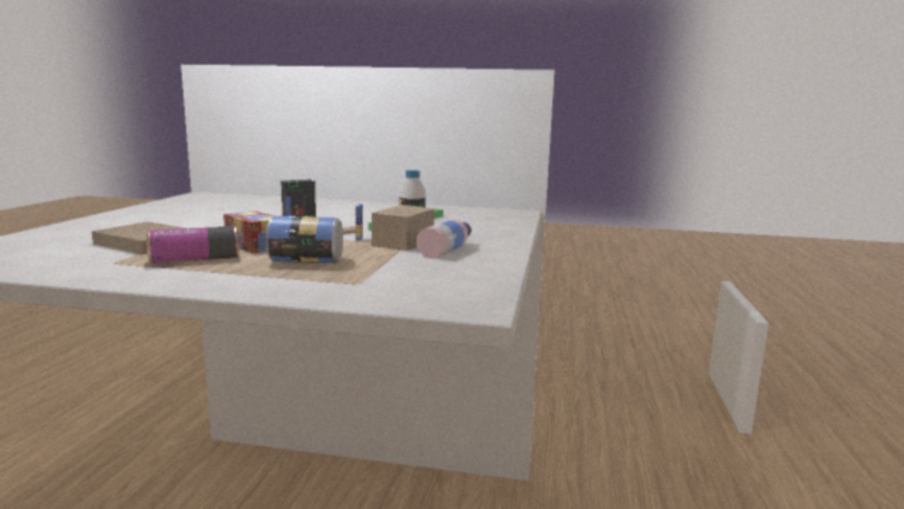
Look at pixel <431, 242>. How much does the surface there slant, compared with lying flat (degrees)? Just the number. 90
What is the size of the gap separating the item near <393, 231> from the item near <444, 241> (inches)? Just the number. 1.2
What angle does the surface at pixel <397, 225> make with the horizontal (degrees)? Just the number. 90
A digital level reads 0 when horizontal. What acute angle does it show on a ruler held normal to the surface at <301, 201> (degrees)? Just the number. 0
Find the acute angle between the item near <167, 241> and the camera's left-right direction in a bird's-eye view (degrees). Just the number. 23
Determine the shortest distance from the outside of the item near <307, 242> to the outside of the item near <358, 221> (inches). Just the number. 4.8
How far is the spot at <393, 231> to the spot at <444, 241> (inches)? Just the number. 4.4
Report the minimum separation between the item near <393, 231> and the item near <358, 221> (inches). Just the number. 1.6
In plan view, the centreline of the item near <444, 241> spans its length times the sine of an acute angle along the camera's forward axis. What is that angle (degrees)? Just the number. 63
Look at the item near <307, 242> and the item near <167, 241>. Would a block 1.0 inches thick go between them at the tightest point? yes
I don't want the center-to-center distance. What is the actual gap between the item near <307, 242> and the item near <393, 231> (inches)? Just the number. 3.7
